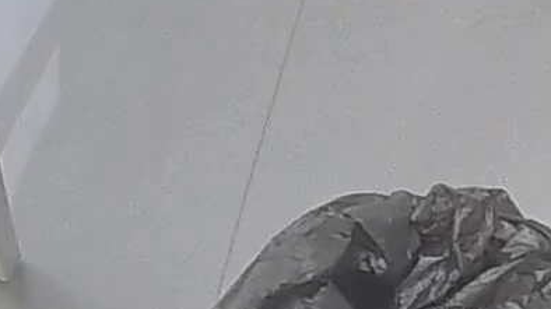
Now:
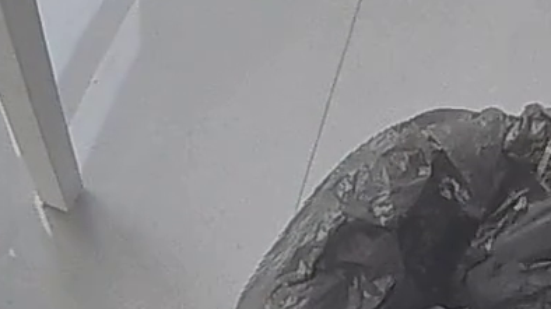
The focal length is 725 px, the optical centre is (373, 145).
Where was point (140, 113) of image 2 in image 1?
[74, 185]
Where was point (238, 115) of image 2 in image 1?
[167, 186]
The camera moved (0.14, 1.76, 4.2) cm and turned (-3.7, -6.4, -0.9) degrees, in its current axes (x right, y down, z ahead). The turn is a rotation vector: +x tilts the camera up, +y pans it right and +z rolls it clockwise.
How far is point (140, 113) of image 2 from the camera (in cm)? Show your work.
Match in image 1: (74, 185)
Lens distortion: too large to triangulate
Depth by eye ≈ 55.9 cm
